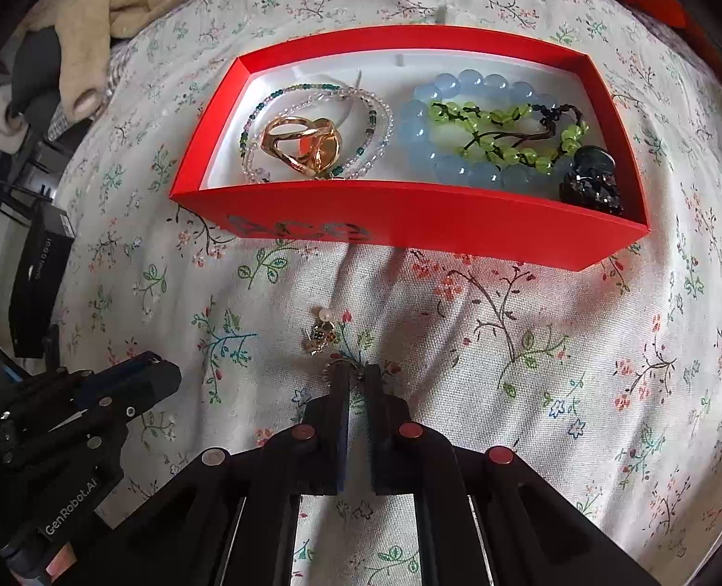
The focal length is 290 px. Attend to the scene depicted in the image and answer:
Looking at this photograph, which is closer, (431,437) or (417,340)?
(431,437)

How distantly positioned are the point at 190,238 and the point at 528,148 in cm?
18.0

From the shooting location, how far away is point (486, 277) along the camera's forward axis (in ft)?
0.38

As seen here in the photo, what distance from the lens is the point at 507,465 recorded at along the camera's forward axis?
60mm

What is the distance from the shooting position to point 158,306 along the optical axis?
152mm

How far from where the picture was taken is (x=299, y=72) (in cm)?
11.9

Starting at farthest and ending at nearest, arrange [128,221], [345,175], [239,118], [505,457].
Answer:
[128,221]
[239,118]
[345,175]
[505,457]

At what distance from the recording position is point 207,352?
141mm

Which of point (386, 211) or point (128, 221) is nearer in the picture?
point (386, 211)

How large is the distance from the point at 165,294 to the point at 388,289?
13.6 centimetres

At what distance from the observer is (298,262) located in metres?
0.14

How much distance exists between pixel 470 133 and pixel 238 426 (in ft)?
0.55

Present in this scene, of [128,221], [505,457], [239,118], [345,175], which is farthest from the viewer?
[128,221]

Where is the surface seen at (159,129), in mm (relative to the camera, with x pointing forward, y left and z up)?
(187, 182, 150)

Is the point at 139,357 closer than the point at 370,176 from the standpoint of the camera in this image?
No

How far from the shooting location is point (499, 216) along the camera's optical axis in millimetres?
80

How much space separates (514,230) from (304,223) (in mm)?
82

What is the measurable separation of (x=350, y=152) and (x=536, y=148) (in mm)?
70

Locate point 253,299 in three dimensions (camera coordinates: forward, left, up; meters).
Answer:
(0.141, 0.055, -0.003)

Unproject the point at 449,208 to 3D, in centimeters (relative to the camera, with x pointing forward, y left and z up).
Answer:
(8.3, -2.7, 2.6)

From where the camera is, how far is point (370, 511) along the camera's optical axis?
0.10 m

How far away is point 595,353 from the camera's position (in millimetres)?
97

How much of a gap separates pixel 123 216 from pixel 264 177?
166 mm
